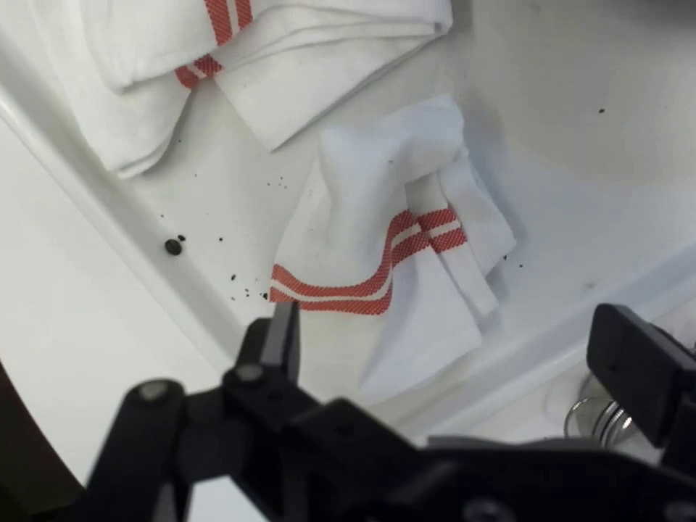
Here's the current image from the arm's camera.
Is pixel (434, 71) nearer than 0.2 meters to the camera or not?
No

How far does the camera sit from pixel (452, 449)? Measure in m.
0.084 meters

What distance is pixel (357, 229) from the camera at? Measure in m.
0.263 meters

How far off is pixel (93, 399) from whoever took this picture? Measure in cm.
36.7 centimeters

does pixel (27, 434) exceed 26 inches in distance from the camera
Yes

